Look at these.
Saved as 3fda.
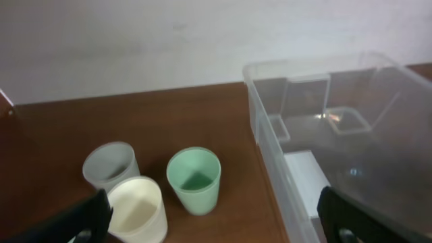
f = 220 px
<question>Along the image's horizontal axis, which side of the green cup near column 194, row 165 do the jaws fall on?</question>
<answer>right</answer>
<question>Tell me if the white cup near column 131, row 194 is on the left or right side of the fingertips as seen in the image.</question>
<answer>left</answer>
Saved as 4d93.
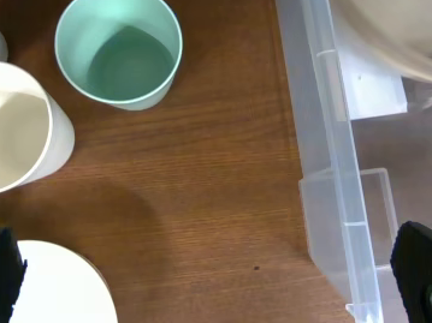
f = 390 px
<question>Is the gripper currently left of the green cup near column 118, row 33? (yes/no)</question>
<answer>no</answer>
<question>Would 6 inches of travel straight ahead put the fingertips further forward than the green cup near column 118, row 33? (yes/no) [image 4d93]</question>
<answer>no</answer>
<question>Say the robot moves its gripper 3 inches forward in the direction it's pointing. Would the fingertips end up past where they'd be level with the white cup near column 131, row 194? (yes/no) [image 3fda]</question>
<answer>no</answer>
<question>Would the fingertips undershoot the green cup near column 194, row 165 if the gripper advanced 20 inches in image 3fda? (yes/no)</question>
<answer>no</answer>
